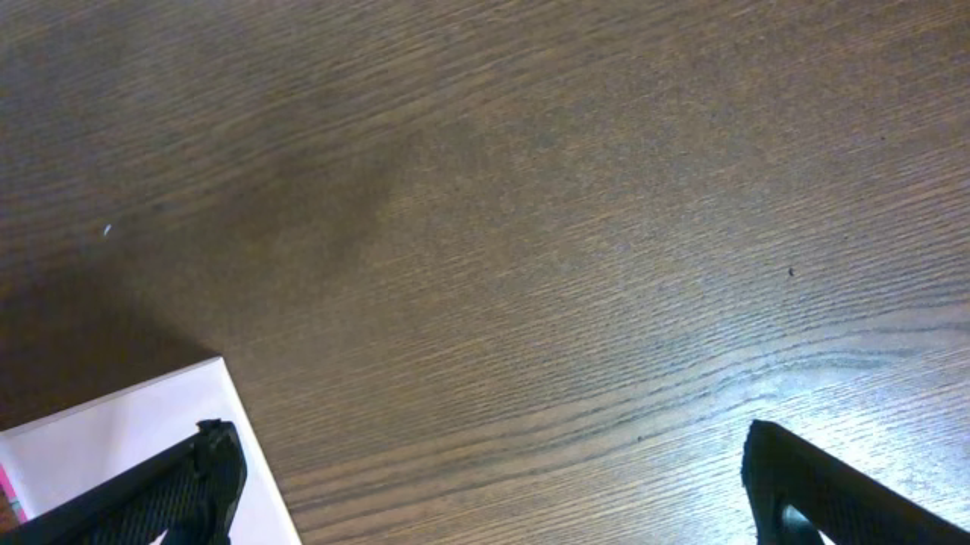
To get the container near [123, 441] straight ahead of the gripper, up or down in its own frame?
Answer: Move down.
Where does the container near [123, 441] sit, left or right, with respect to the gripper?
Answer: The container near [123, 441]? left.
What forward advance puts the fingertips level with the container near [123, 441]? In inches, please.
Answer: The container near [123, 441] is 4.2in ahead.
